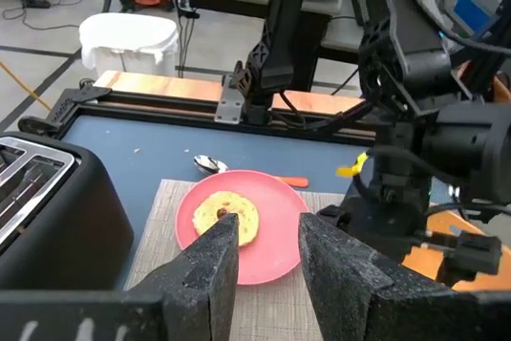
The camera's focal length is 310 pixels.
Should the hand be moved left or right to match up with the orange handle? Answer: Confirmed: right.
How far off is the spoon from the hand's fingertips (meters)? A rough figure will do. Answer: 0.44 m in a straight line.
Report fingertip-to-pink plate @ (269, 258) range. Answer in meters. A rough figure will do. Answer: That's about 0.34 m.
Please estimate how far the orange handle lies ahead of the gripper tips along its pointing axis. Answer in meters. A rough figure will do. Answer: Around 0.42 m to go.
